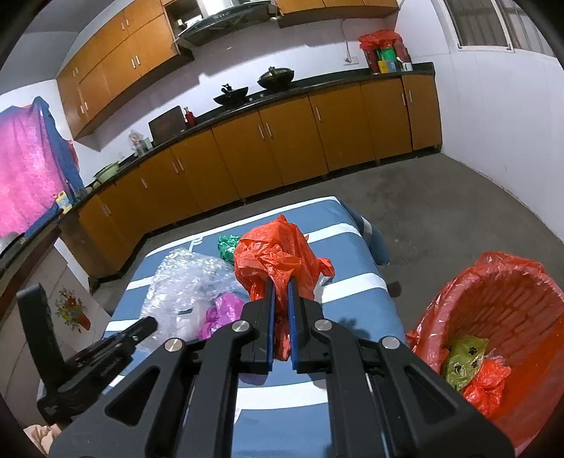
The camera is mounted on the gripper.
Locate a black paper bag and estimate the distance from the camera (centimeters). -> I can't spot any black paper bag.
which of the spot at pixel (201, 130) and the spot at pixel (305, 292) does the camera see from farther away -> I think the spot at pixel (201, 130).
